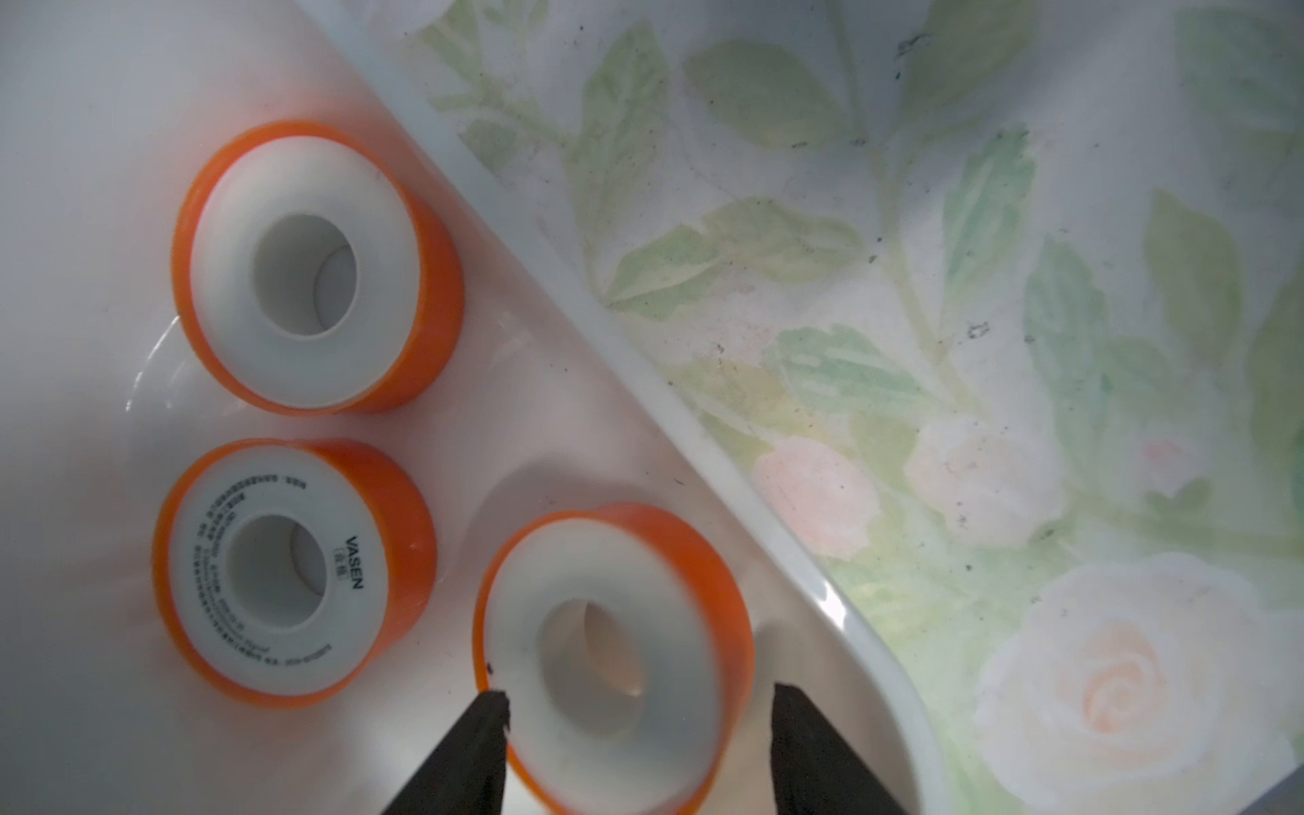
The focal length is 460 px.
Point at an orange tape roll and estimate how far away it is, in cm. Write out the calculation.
Position in the image: (341, 572)
Endpoints: (293, 706), (295, 442)
Apparent size = √((295 - 293)² + (706 - 442)²) = 264 px
Actual size ≈ 6.9 cm
Distance = focal length · actual size / apparent size = 460 · 6.9 / 264 = 12.0 cm
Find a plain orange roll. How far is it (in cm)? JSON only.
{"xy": [314, 259], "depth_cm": 13.6}
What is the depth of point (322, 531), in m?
0.121
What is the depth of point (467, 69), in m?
0.139
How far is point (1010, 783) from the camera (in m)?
0.138
